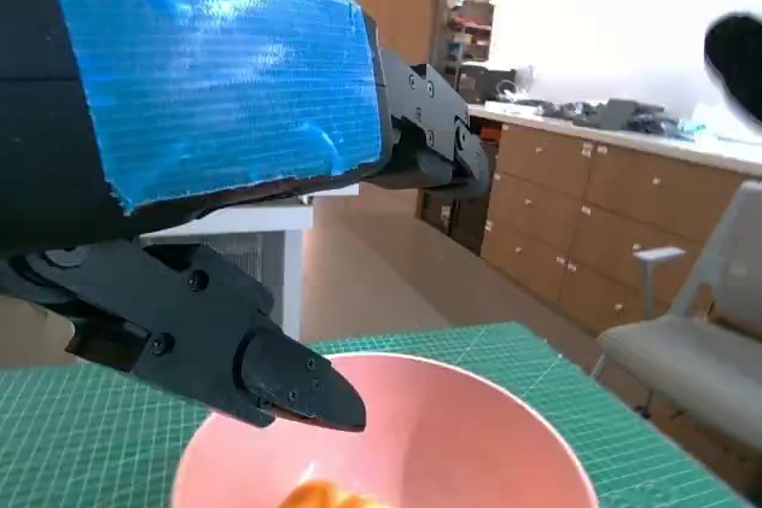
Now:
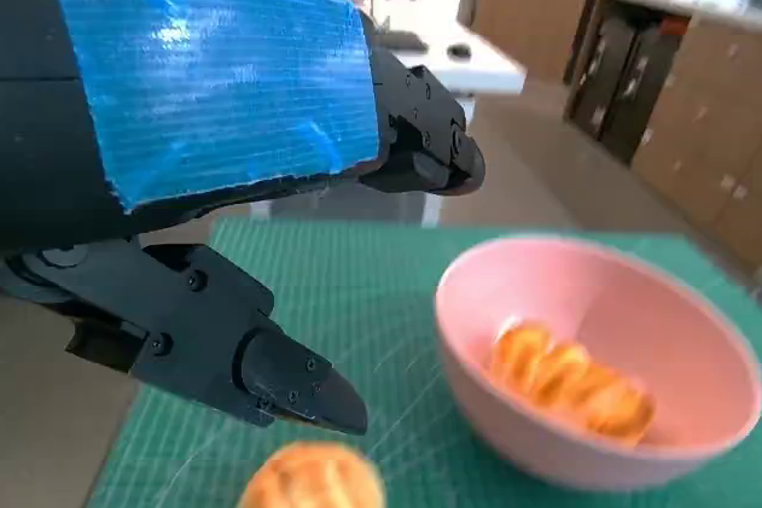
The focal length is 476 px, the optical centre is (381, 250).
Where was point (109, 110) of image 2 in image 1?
on the gripper
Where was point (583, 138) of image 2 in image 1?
[435, 233]
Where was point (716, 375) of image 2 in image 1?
[561, 494]
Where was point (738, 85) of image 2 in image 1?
[549, 177]
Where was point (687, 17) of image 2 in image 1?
[501, 122]
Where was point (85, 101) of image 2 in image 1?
on the gripper
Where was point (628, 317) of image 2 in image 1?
[461, 432]
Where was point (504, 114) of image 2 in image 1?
[360, 217]
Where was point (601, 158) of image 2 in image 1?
[454, 250]
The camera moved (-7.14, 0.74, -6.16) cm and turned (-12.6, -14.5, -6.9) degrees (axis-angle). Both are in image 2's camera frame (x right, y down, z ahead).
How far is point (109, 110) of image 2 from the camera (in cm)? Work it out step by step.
In image 1: it moves with the camera, so can't triangulate
Depth ≈ 5.2 cm
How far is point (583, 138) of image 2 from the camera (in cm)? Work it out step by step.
In image 1: (435, 233)
Lens distortion: small
Without the rotation = (435, 233) rotated by (12.6, 14.5, 6.9) degrees = (576, 136)
Parallax in x = 576 - 583 = -7 px, too small to triangulate
Depth ≈ 271.8 cm
